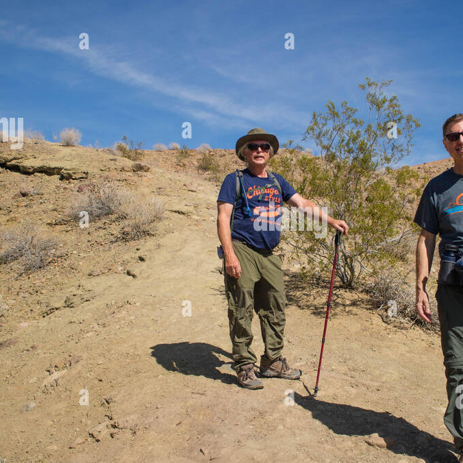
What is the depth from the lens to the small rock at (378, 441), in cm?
327.3
